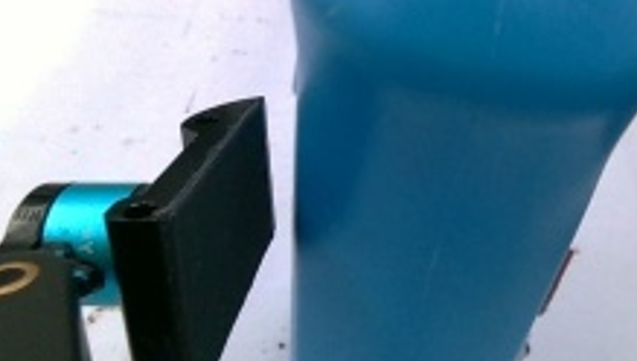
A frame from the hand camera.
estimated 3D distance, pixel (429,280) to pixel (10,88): 24.6 centimetres.
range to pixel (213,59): 30.1 centimetres.
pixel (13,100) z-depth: 27.6 centimetres.
